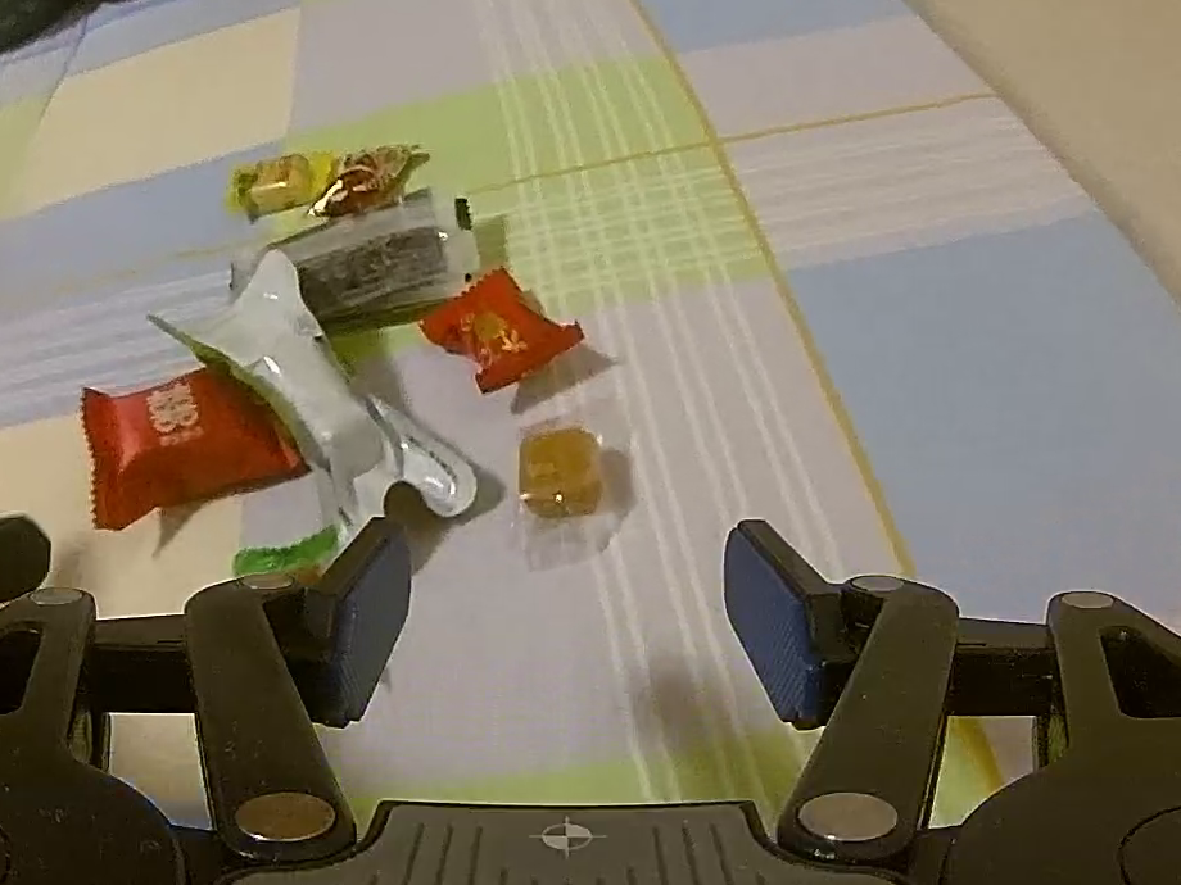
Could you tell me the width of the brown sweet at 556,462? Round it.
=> 2 cm
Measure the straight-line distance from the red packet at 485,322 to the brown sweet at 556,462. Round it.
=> 5 cm
